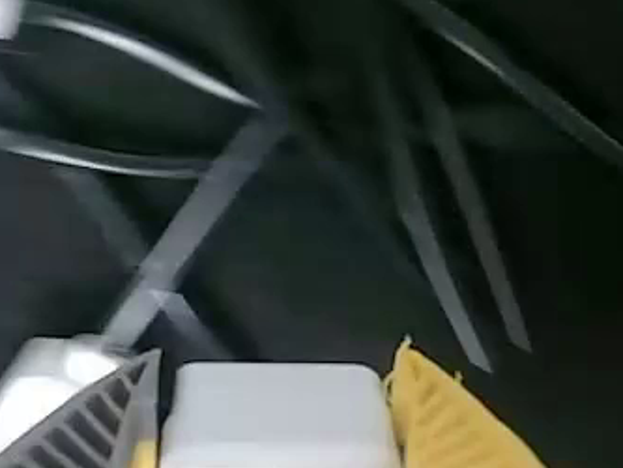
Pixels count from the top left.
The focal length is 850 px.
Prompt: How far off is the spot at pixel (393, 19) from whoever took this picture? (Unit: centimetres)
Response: About 17.0cm.

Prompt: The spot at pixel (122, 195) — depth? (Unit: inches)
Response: About 7.2in.

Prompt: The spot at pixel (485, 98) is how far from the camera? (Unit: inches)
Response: About 7.0in.

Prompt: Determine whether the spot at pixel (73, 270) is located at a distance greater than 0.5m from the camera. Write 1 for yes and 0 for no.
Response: 0

